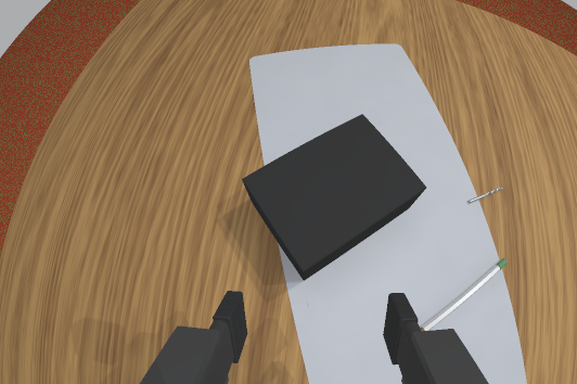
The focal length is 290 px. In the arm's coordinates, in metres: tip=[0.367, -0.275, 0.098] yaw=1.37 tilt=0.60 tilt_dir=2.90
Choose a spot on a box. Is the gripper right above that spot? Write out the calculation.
Box: at (332, 193)
Spot straight below the gripper: (312, 317)
Offset right in the picture ≈ 0.014 m
Offset up in the picture ≈ 0.088 m
Picture right, in the arm's axes = (cos(yaw), sin(yaw)) = (cos(1.37), sin(1.37)) = (0.199, 0.980)
Picture up, in the arm's axes = (-sin(yaw), cos(yaw)) = (-0.980, 0.199)
Move = offset right · picture right + offset up · picture up = 0.014 · (0.199, 0.980) + 0.088 · (-0.980, 0.199) = (-0.083, 0.031) m
Goal = tip + move = (0.367, -0.275) + (-0.083, 0.031) = (0.284, -0.244) m
Length of the move = √((-0.083)² + 0.031²) = 0.089 m
Lined up (within 0.02 m)? 0.089 ≥ 0.02, so no
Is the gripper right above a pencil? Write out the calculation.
Pencil: at (464, 296)
Spot straight below the gripper: (312, 317)
Offset right in the picture ≈ 0.137 m
Offset up in the picture ≈ 0.013 m
Picture right, in the arm's axes = (cos(yaw), sin(yaw)) = (cos(1.37), sin(1.37)) = (0.199, 0.980)
Picture up, in the arm's axes = (-sin(yaw), cos(yaw)) = (-0.980, 0.199)
Move = offset right · picture right + offset up · picture up = 0.137 · (0.199, 0.980) + 0.013 · (-0.980, 0.199) = (0.015, 0.137) m
Goal = tip + move = (0.367, -0.275) + (0.015, 0.137) = (0.382, -0.138) m
Length of the move = √(0.015² + 0.137²) = 0.138 m
Lined up (within 0.02 m)? 0.138 ≥ 0.02, so no
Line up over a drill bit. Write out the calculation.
Drill bit: at (484, 195)
Spot straight below the gripper: (312, 317)
Offset right in the picture ≈ 0.178 m
Offset up in the picture ≈ 0.115 m
Picture right, in the arm's axes = (cos(yaw), sin(yaw)) = (cos(1.37), sin(1.37)) = (0.199, 0.980)
Picture up, in the arm's axes = (-sin(yaw), cos(yaw)) = (-0.980, 0.199)
Move = offset right · picture right + offset up · picture up = 0.178 · (0.199, 0.980) + 0.115 · (-0.980, 0.199) = (-0.077, 0.197) m
Goal = tip + move = (0.367, -0.275) + (-0.077, 0.197) = (0.290, -0.078) m
Length of the move = √((-0.077)² + 0.197²) = 0.212 m
Already lined up (within 0.02 m)? 0.212 ≥ 0.02, so no
